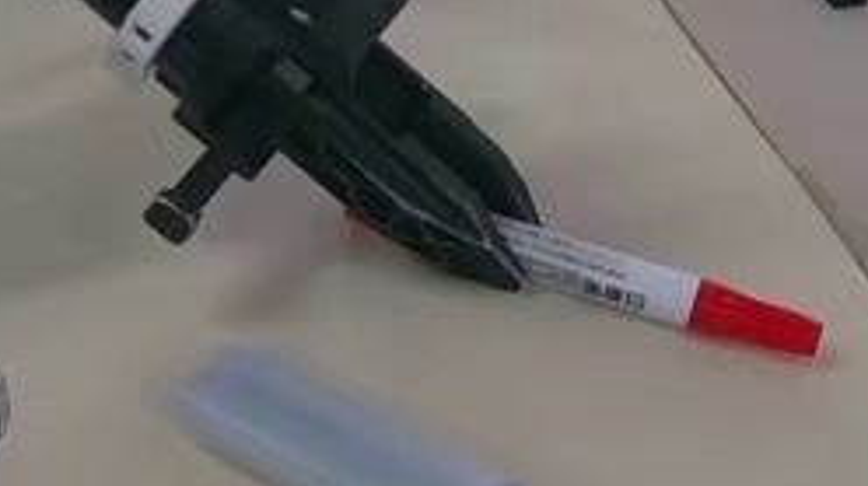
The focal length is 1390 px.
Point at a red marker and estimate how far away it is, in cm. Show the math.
Pixel: (593, 274)
Edge pixels: (512, 249), (820, 343)
Size in the image = √((820 - 512)² + (343 - 249)²) = 322 px
Real size ≈ 8.1 cm
Distance from the camera = focal length · real size / size in the image = 1390 · 8.1 / 322 = 35.0 cm
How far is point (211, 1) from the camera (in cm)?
32.6
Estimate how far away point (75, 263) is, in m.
0.36
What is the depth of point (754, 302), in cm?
35.1
